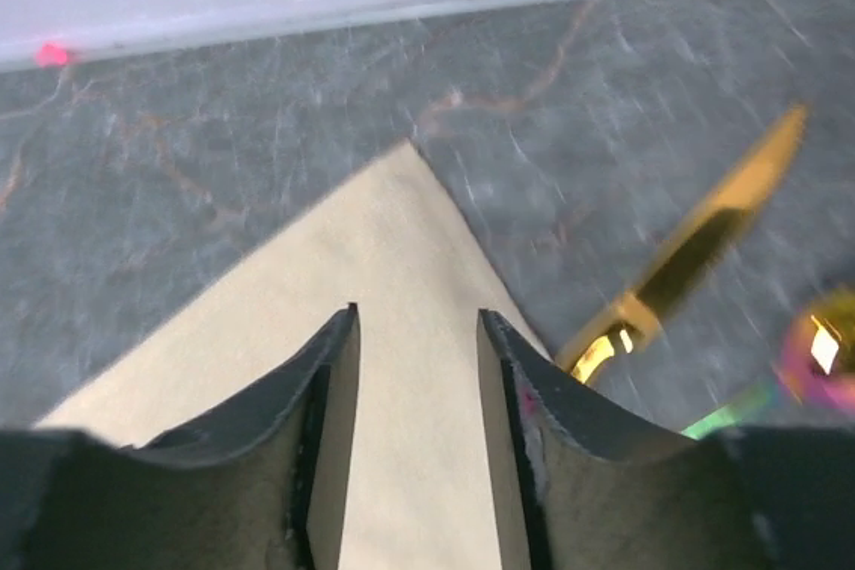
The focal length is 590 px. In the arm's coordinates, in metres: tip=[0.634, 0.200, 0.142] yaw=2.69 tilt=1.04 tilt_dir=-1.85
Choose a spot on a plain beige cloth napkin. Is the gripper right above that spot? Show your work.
Plain beige cloth napkin: at (389, 246)
Going straight down, the gripper lands at: (498, 326)
Error right in the image ≈ -0.051 m
Error up in the image ≈ 0.039 m
Image right, in the arm's axes = (cos(yaw), sin(yaw)) = (cos(2.69), sin(2.69)) = (-0.900, 0.436)
Image up, in the arm's axes = (-sin(yaw), cos(yaw)) = (-0.436, -0.900)
Move = error right × image right + error up × image up = -0.051 × (-0.900, 0.436) + 0.039 × (-0.436, -0.900) = (0.029, -0.057) m
Target = tip + move = (0.634, 0.200) + (0.029, -0.057) = (0.663, 0.143) m
Distance to move = √(0.029² + (-0.057)²) = 0.064 m
Lined up (within 0.02 m)? 0.064 ≥ 0.02, so no
